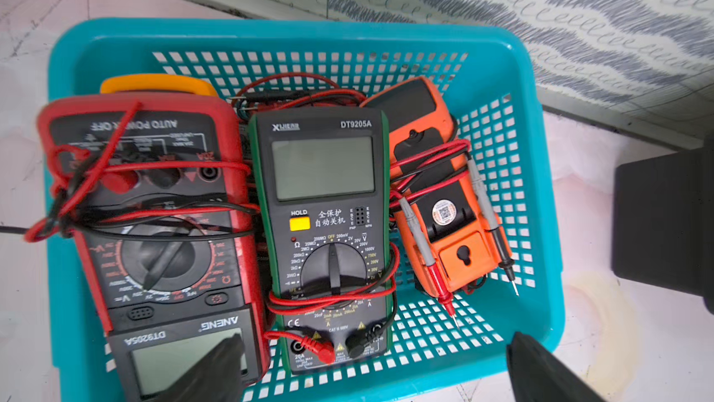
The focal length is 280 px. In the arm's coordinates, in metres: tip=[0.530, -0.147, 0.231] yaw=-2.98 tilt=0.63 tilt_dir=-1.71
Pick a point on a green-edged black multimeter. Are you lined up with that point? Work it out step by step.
Green-edged black multimeter: pixel (320, 149)
Where the gripper would land if lowered vertically: (348, 296)
Gap right in the picture ≈ -0.019 m
Gap up in the picture ≈ 0.087 m
Picture right, in the arm's axes = (cos(yaw), sin(yaw)) = (cos(-2.98), sin(-2.98)) = (-0.987, -0.161)
Picture up, in the arm's axes = (-sin(yaw), cos(yaw)) = (0.161, -0.987)
Move = gap right × picture right + gap up × picture up = -0.019 × (-0.987, -0.161) + 0.087 × (0.161, -0.987) = (0.033, -0.083) m
Target = tip + move = (0.530, -0.147) + (0.033, -0.083) = (0.563, -0.230) m
Length of the move = √(0.033² + (-0.083)²) = 0.089 m
Lined up (within 0.02 m)? 0.089 ≥ 0.02, so no
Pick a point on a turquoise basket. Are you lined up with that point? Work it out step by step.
Turquoise basket: pixel (476, 62)
Where the gripper would land if lowered vertically: (348, 296)
Gap right in the picture ≈ 0.119 m
Gap up in the picture ≈ 0.184 m
Picture right, in the arm's axes = (cos(yaw), sin(yaw)) = (cos(-2.98), sin(-2.98)) = (-0.987, -0.161)
Picture up, in the arm's axes = (-sin(yaw), cos(yaw)) = (0.161, -0.987)
Move = gap right × picture right + gap up × picture up = 0.119 × (-0.987, -0.161) + 0.184 × (0.161, -0.987) = (-0.088, -0.201) m
Target = tip + move = (0.530, -0.147) + (-0.088, -0.201) = (0.442, -0.348) m
Length of the move = √((-0.088)² + (-0.201)²) = 0.219 m
Lined up (within 0.02 m)? 0.219 ≥ 0.02, so no
